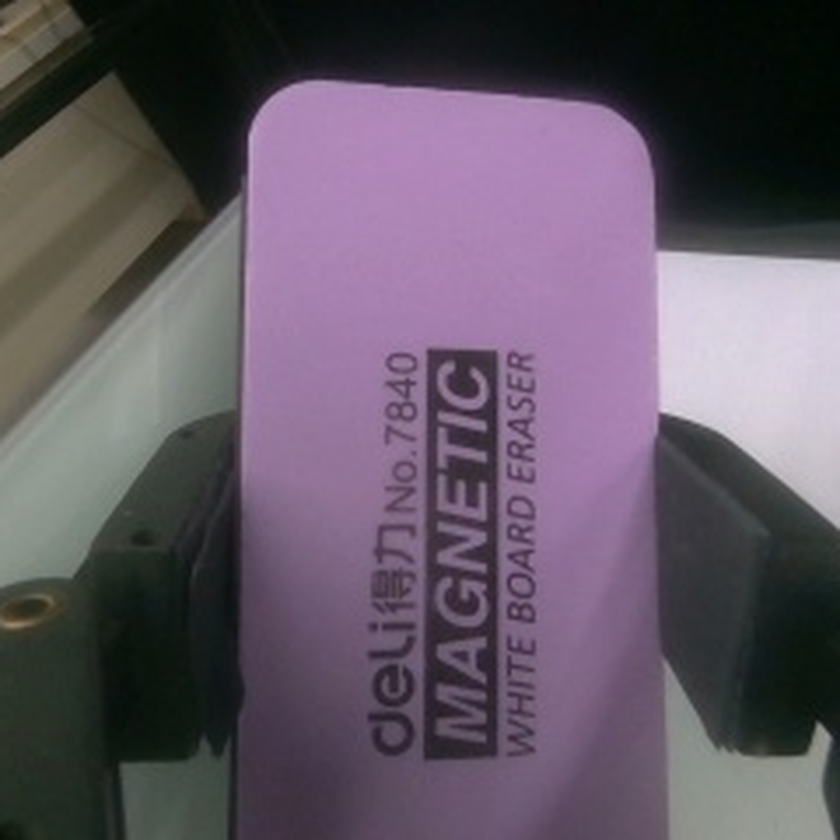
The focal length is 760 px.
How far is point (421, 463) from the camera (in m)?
0.079
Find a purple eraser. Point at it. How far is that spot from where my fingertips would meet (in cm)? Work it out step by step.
Where the fingertips would meet: at (429, 470), depth ≈ 11.4 cm
Purple eraser: at (453, 663), depth ≈ 7.8 cm
Forward = object depth - fingertip depth = 7.8 - 11.4 = -3.6 cm
Right of the fingertips ≈ 0.0 cm
Down from the fingertips ≈ 1.8 cm
Total distance = √(forward² + right² + down²) = √((-3.6)² + 0.0² + 1.8²) = 4.0 cm
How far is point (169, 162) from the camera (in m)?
1.590
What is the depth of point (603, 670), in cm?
8.1
